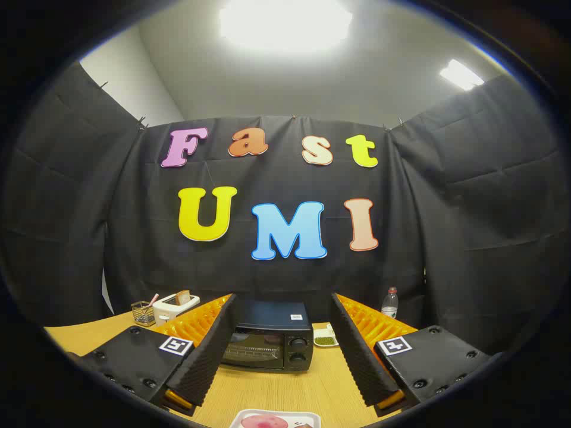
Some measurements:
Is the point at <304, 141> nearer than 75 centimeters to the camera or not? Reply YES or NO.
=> NO
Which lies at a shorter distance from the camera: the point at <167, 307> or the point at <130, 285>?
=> Closer: the point at <167, 307>
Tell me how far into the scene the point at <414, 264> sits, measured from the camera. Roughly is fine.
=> I'd estimate 77 centimeters.
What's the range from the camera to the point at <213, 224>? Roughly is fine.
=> Its depth is about 89 centimeters.
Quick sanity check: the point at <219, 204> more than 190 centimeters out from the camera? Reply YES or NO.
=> NO
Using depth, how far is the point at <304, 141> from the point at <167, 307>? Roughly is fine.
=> My estimate is 117 centimeters.
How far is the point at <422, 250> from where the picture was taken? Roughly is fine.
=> 75 centimeters, roughly.
